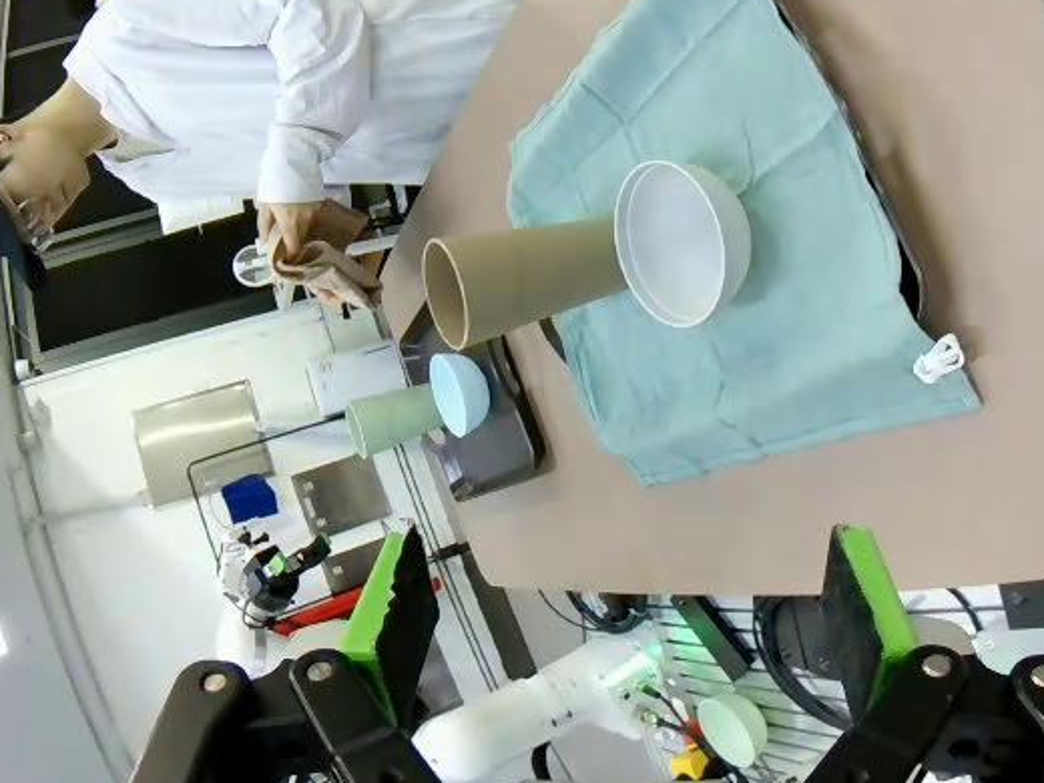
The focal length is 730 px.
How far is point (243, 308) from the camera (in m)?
4.189
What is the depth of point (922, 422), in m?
0.436
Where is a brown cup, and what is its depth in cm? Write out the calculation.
Position in the image: (494, 284)
Edge pixels: (512, 230), (532, 320)
Apparent span = sqrt((532 - 512)^2 + (320 - 230)^2) = 92 px
Actual span: about 7.2 cm
Distance = focal length * actual span / apparent span = 730 * 7.2 / 92 = 57.1 cm
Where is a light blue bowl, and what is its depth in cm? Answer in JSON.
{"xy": [458, 384], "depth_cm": 90.2}
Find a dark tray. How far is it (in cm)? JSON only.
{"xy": [502, 454], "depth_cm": 96.8}
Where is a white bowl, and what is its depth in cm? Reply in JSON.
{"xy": [681, 233], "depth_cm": 51.8}
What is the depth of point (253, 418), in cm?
405.5
